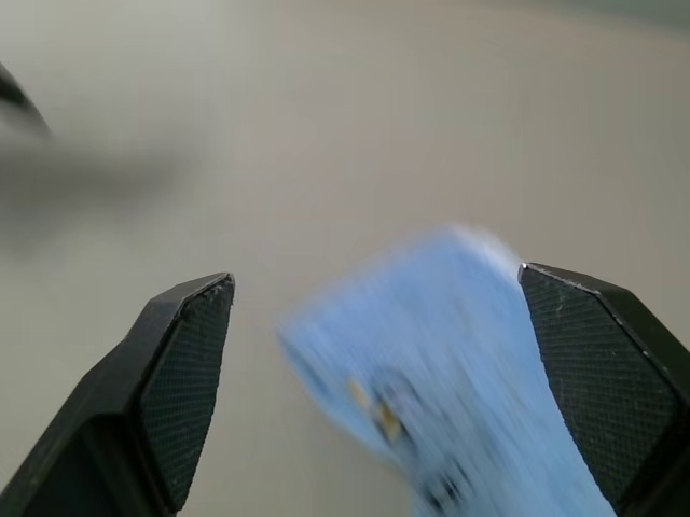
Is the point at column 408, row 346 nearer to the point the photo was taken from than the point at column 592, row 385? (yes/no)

No

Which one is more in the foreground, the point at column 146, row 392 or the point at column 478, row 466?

The point at column 146, row 392

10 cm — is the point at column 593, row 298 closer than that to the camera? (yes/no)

Yes

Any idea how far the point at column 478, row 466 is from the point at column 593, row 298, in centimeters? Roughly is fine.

12 cm

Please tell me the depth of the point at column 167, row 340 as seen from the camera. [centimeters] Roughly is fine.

7 cm

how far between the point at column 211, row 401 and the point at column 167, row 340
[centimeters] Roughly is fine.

3 cm

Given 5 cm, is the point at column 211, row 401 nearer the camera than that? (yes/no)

No

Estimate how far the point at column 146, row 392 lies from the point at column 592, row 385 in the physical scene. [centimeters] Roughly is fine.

7 cm

